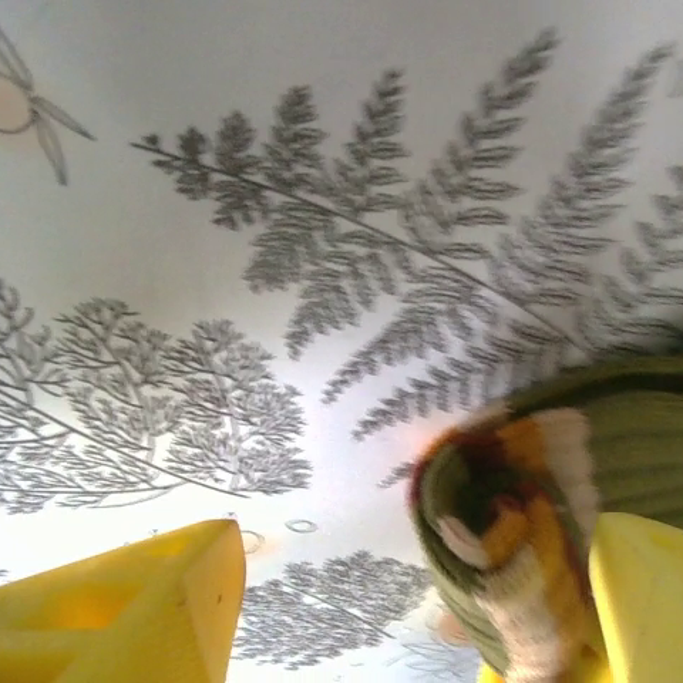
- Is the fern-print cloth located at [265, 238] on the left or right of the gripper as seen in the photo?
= left
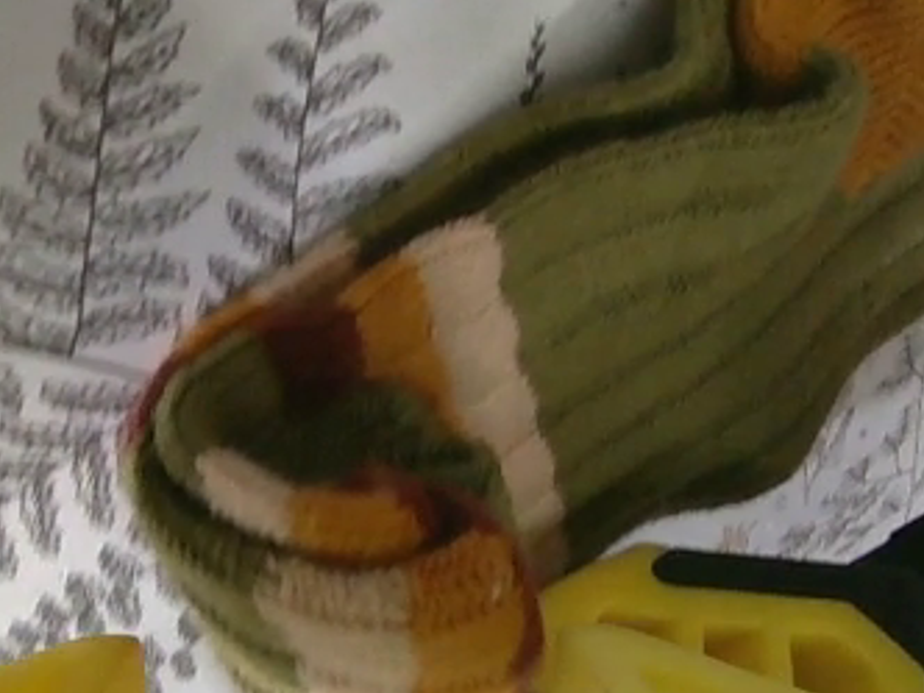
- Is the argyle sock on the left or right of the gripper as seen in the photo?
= right
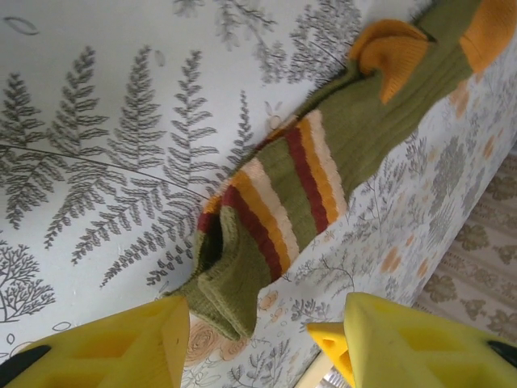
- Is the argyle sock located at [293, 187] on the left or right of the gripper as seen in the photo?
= right
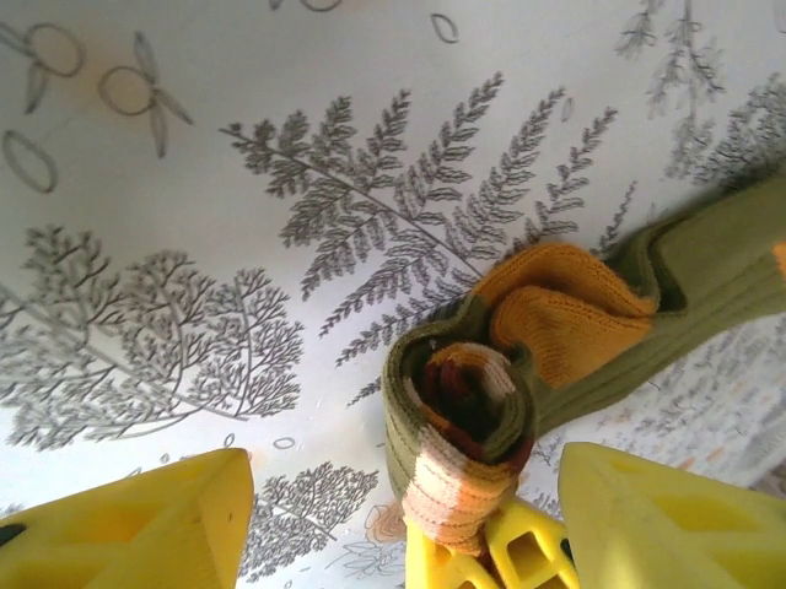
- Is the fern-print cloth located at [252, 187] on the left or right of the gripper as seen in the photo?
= left
